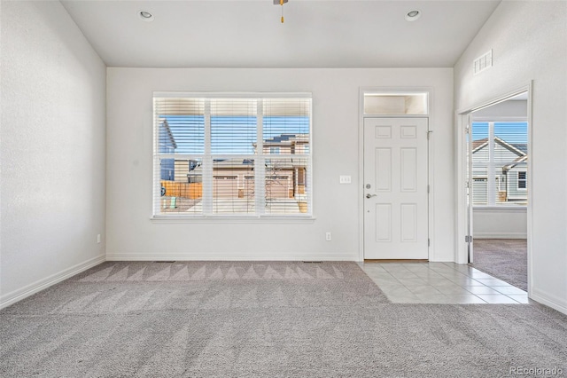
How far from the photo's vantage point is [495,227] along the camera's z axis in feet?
20.6

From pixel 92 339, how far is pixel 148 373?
71cm

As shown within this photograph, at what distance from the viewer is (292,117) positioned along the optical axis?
445 cm

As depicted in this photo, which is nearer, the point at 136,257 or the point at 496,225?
the point at 136,257

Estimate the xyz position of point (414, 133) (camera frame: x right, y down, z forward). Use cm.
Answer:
(196, -83, 438)

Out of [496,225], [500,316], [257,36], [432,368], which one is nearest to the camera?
[432,368]

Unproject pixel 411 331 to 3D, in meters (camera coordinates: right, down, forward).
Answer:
(0.98, 1.09, 2.23)

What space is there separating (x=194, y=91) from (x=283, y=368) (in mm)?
3888

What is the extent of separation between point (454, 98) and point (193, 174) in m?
4.08

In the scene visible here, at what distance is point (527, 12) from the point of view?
300cm

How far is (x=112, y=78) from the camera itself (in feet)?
14.3

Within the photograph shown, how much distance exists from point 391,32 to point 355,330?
3549 mm

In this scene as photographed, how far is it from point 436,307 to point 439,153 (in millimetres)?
2514

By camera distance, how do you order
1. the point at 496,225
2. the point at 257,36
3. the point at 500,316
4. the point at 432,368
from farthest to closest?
the point at 496,225 → the point at 257,36 → the point at 500,316 → the point at 432,368

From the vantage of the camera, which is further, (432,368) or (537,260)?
(537,260)

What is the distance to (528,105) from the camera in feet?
9.91

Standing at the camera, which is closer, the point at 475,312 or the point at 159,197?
the point at 475,312

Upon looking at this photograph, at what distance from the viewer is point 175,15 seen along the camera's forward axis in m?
3.54

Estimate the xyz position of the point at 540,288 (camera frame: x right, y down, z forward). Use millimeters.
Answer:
(2493, 966, 2828)

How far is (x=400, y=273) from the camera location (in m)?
3.78

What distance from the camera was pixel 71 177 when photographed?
11.9 feet

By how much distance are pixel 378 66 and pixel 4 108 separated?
14.6 feet

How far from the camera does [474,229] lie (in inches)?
249
